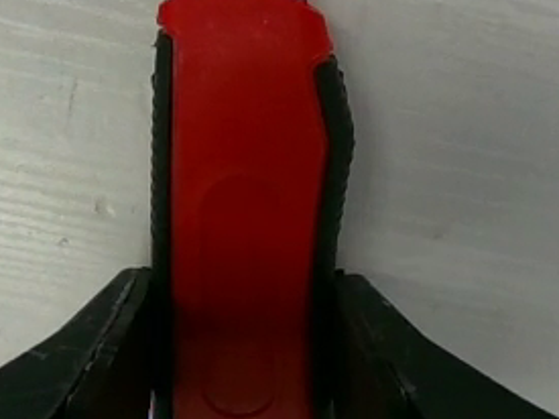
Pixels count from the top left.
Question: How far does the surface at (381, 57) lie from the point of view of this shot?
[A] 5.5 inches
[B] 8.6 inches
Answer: A

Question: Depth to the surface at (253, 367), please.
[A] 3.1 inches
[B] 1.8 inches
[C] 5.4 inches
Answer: C

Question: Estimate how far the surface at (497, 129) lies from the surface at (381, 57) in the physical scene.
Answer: 1.0 inches

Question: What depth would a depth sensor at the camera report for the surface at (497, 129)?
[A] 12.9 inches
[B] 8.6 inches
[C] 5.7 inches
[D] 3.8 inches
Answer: C

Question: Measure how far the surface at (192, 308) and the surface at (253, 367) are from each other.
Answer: 0.6 inches

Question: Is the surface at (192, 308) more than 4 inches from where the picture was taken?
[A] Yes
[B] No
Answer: A

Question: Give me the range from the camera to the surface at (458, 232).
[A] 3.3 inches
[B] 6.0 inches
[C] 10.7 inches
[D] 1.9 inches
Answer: B

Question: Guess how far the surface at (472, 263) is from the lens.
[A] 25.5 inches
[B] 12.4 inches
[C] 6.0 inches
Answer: C

